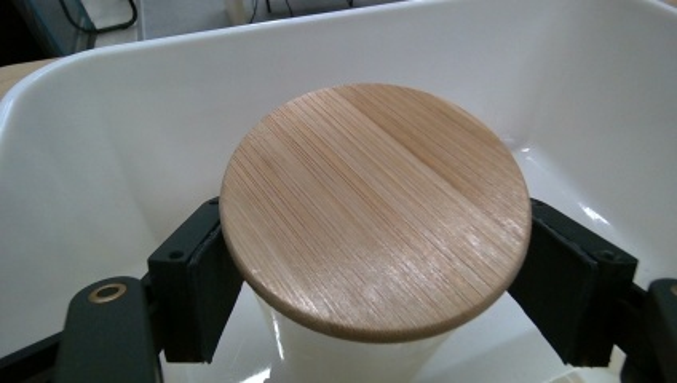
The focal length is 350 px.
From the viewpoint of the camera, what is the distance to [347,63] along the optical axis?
0.497 ft

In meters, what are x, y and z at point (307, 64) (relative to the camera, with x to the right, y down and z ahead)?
(-0.013, -0.054, 0.146)

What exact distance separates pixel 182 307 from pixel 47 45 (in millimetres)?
1384

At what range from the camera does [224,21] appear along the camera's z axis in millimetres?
2028

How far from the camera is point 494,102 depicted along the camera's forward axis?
0.20m

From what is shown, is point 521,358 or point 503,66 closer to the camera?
point 521,358

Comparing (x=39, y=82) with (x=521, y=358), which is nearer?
(x=39, y=82)

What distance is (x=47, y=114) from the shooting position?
0.10 m

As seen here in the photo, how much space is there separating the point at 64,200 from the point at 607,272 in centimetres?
14.0

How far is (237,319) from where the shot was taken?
15.4 cm

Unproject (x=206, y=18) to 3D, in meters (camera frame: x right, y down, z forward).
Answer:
(-0.784, -1.031, 2.045)

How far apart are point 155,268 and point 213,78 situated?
0.302ft

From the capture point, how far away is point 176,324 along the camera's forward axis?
6.9 centimetres

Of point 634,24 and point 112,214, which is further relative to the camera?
point 634,24

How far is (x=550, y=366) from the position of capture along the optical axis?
0.14 metres

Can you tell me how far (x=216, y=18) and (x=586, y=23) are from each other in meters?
2.27

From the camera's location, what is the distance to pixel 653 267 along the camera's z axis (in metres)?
0.17

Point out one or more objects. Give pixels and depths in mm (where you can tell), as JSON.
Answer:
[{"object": "white bin", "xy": [120, 144], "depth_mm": 131}, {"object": "round wooden lid", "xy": [376, 208]}]
